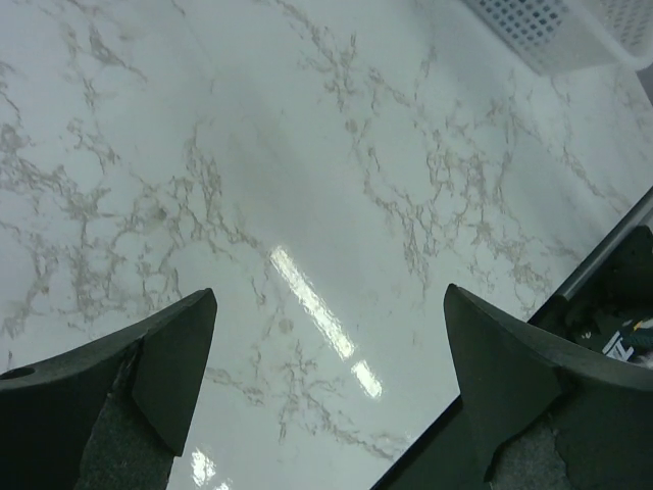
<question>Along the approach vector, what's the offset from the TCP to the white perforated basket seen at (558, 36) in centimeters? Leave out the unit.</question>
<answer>34.0</answer>
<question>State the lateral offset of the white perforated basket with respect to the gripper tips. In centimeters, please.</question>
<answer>right by 23.3</answer>
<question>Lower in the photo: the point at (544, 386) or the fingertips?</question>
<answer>the point at (544, 386)</answer>
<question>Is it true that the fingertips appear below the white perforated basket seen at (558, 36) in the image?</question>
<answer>yes</answer>
